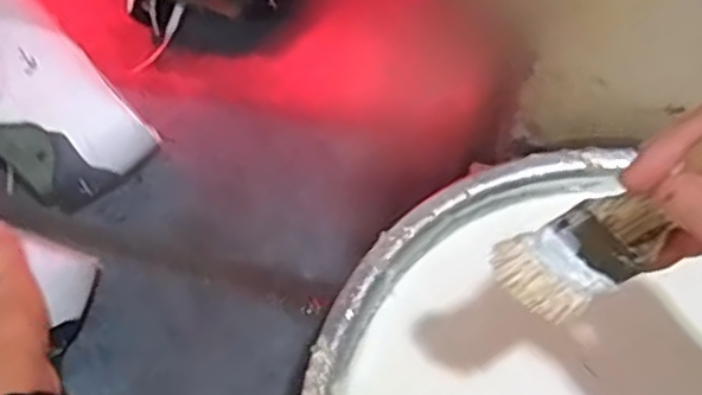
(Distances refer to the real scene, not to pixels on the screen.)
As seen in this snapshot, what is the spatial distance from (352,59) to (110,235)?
0.802 feet

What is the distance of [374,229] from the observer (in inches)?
23.32

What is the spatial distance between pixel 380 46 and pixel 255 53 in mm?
113

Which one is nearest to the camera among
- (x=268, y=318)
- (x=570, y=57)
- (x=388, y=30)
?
(x=570, y=57)

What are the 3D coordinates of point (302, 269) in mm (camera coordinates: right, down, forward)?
(-38, 52, 589)

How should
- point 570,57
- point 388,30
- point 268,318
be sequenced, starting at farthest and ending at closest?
point 388,30
point 268,318
point 570,57

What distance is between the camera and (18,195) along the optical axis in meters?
0.64

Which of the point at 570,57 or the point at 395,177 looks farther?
the point at 395,177

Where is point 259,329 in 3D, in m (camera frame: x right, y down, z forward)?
(-0.067, 0.092, 0.565)

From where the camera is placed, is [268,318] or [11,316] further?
[268,318]

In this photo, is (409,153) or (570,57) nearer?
(570,57)

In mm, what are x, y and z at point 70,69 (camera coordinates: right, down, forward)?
(-222, -101, 596)

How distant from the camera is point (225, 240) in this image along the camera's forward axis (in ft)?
1.99

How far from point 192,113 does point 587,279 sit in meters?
0.43

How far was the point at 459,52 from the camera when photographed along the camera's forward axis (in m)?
0.61

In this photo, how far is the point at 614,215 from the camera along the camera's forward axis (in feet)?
0.96

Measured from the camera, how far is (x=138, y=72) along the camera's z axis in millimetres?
676

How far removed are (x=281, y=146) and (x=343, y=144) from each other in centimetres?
5.2

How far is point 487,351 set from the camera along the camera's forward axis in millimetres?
448

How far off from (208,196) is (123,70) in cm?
16.1

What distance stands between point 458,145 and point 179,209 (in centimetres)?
22.5

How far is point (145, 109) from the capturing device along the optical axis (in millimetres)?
664

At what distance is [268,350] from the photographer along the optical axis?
556mm
